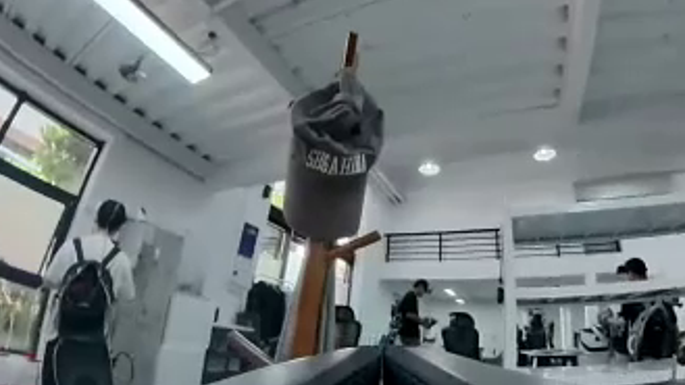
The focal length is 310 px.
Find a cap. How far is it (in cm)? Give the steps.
Pixel: (338, 121)
Edge pixels: (290, 152), (375, 159)
Size in the image = sqrt((375 - 290)^2 + (159 - 152)^2) = 85 px
Physical size: about 11.9 cm
Depth = focal length * physical size / size in the image = 310 * 11.9 / 85 = 43.4 cm
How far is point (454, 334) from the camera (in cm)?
314.6
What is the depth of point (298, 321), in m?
0.385
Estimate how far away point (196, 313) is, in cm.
274.1
